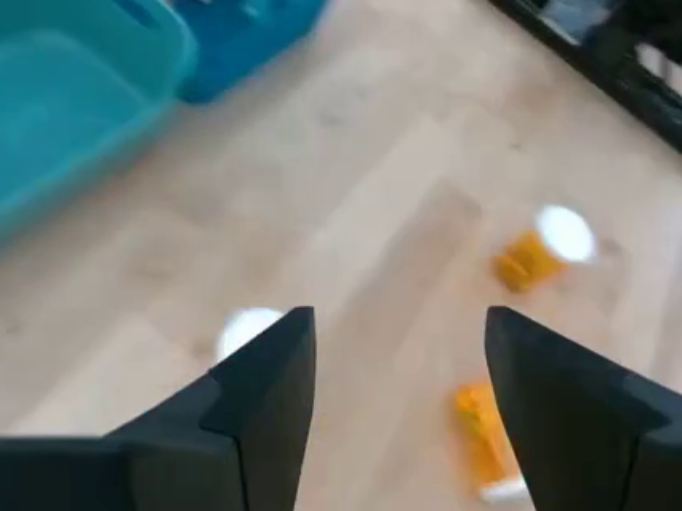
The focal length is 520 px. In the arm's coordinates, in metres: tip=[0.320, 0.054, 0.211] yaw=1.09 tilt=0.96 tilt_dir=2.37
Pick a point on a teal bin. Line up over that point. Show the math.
Teal bin: pixel (20, 55)
Spot straight below the gripper: (225, 473)
Gap right in the image ≈ -0.173 m
Gap up in the image ≈ 0.252 m
Image right, in the arm's axes = (cos(yaw), sin(yaw)) = (cos(1.09), sin(1.09)) = (0.462, 0.887)
Image up, in the arm's axes = (-sin(yaw), cos(yaw)) = (-0.887, 0.462)
Move = gap right · image right + gap up · image up = -0.173 · (0.462, 0.887) + 0.252 · (-0.887, 0.462) = (-0.303, -0.037) m
Target = tip + move = (0.320, 0.054) + (-0.303, -0.037) = (0.017, 0.017) m
Distance to move = √((-0.303)² + (-0.037)²) = 0.305 m
Lined up already (within 0.02 m)? 0.305 ≥ 0.02, so no
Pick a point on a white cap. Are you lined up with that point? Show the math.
White cap: pixel (564, 229)
Spot straight below the gripper: (225, 473)
Gap right in the image ≈ 0.208 m
Gap up in the image ≈ 0.161 m
Image right, in the arm's axes = (cos(yaw), sin(yaw)) = (cos(1.09), sin(1.09)) = (0.462, 0.887)
Image up, in the arm's axes = (-sin(yaw), cos(yaw)) = (-0.887, 0.462)
Move = gap right · image right + gap up · image up = 0.208 · (0.462, 0.887) + 0.161 · (-0.887, 0.462) = (-0.047, 0.259) m
Target = tip + move = (0.320, 0.054) + (-0.047, 0.259) = (0.273, 0.313) m
Distance to move = √((-0.047)² + 0.259²) = 0.263 m
Lined up (within 0.02 m)? 0.263 ≥ 0.02, so no
